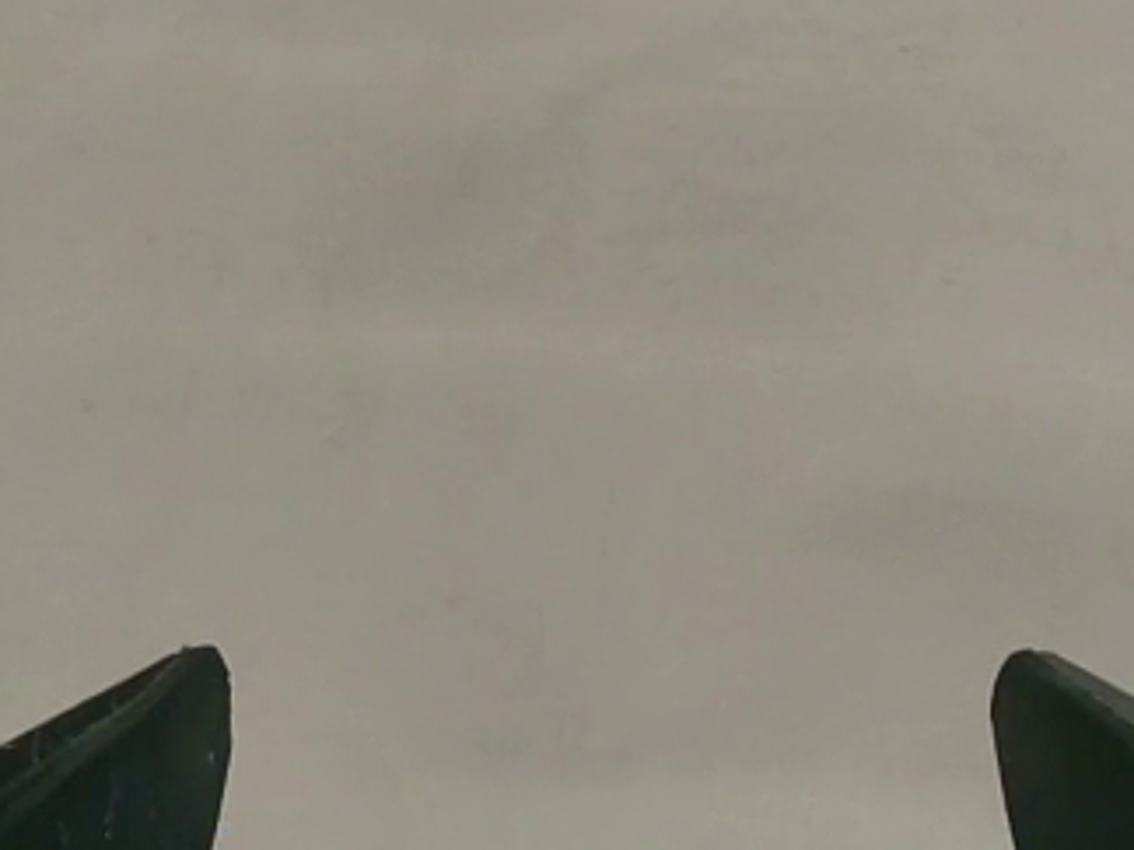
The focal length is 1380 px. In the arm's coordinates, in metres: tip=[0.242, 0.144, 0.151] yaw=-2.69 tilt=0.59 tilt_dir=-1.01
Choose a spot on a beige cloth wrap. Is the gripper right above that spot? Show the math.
Beige cloth wrap: pixel (351, 187)
Where the gripper would land: (667, 415)
Error right in the image ≈ -0.063 m
Error up in the image ≈ 0.045 m
Image right, in the arm's axes = (cos(yaw), sin(yaw)) = (cos(-2.69), sin(-2.69)) = (-0.900, -0.436)
Image up, in the arm's axes = (-sin(yaw), cos(yaw)) = (0.436, -0.900)
Move = error right × image right + error up × image up = -0.063 × (-0.900, -0.436) + 0.045 × (0.436, -0.900) = (0.076, -0.013) m
Goal = tip + move = (0.242, 0.144) + (0.076, -0.013) = (0.318, 0.131) m
Length of the move = √(0.076² + (-0.013)²) = 0.077 m
Lined up (within 0.02 m)? 0.077 ≥ 0.02, so no
